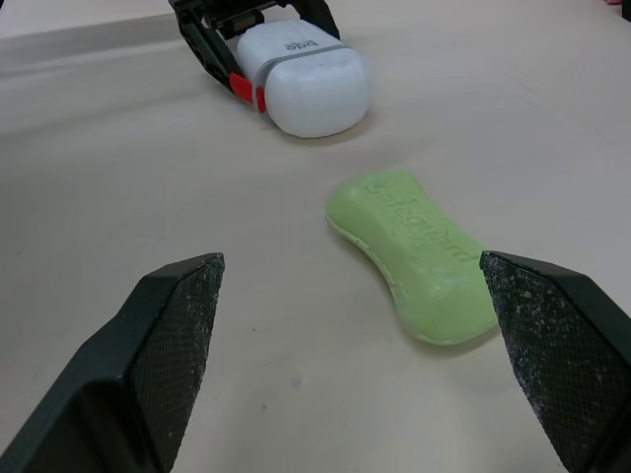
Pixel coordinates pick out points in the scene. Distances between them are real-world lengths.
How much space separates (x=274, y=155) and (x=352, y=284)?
0.112m

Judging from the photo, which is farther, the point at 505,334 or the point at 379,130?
the point at 379,130

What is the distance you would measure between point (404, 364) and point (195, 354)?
8.2cm

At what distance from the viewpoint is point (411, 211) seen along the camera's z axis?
0.565 ft

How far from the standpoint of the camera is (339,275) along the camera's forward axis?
0.172 metres

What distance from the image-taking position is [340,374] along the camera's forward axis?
0.442 ft

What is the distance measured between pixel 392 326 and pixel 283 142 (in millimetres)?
149

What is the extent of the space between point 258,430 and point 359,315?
0.059 m

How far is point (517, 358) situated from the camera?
0.282 feet

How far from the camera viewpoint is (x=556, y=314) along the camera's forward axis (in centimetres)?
7.2

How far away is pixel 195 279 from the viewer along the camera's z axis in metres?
0.083

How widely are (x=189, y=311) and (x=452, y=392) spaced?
0.304 ft

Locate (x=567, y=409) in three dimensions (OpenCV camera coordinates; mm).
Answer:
(45, 31, 69)

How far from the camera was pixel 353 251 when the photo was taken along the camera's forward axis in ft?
0.599

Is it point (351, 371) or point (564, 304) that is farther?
point (351, 371)

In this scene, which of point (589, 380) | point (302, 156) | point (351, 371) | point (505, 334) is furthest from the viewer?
point (302, 156)

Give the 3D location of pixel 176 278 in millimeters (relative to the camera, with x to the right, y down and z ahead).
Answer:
(-27, 8, 75)

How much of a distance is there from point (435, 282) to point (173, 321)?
0.327 feet

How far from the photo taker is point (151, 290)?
72mm

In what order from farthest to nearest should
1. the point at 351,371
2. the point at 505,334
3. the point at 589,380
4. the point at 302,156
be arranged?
the point at 302,156 > the point at 351,371 > the point at 505,334 > the point at 589,380

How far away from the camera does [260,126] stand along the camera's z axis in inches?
10.54

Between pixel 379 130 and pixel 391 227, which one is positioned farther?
pixel 379 130

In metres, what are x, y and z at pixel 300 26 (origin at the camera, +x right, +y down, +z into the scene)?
(-0.012, -0.143, 0.259)
